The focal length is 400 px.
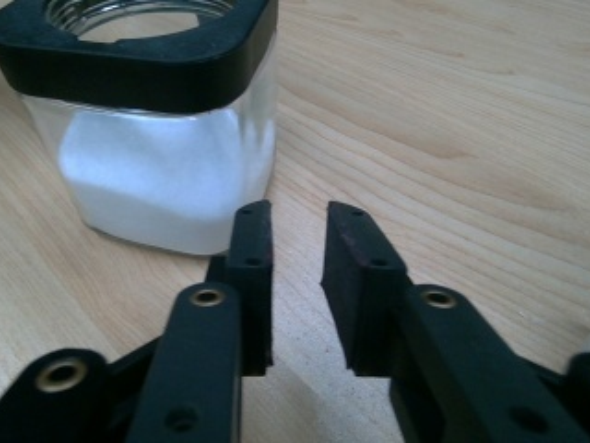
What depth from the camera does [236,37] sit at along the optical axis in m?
0.097

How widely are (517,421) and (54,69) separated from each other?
0.115m

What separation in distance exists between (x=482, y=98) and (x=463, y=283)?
13.3 centimetres

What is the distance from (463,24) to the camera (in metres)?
0.303

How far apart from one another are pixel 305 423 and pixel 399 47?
24.8 centimetres

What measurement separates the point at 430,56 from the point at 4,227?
26.3cm

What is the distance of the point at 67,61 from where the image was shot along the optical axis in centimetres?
9.2

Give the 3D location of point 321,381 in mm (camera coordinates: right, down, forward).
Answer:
(8, 49, 125)

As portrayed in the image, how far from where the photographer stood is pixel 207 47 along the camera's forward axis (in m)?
0.094

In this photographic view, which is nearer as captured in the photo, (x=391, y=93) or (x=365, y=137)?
(x=365, y=137)

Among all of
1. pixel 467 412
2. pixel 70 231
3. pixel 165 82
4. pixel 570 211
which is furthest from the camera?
pixel 570 211

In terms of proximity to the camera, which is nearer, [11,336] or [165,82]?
[165,82]

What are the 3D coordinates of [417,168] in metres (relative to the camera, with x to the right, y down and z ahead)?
(0.057, -0.025, 0.193)

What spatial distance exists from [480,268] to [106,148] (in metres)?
0.140

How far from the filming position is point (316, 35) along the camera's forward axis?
28.5 centimetres

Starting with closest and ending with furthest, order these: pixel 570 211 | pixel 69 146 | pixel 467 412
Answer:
1. pixel 467 412
2. pixel 69 146
3. pixel 570 211

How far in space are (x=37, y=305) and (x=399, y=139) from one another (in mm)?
176

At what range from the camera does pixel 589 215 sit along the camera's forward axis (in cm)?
17.8

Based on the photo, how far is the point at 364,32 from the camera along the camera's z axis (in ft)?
0.955

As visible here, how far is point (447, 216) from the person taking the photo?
0.570ft

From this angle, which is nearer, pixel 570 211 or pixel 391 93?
pixel 570 211

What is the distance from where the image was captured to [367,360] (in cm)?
8.1

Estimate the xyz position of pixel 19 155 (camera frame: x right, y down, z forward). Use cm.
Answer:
(-13.6, -3.2, 18.7)
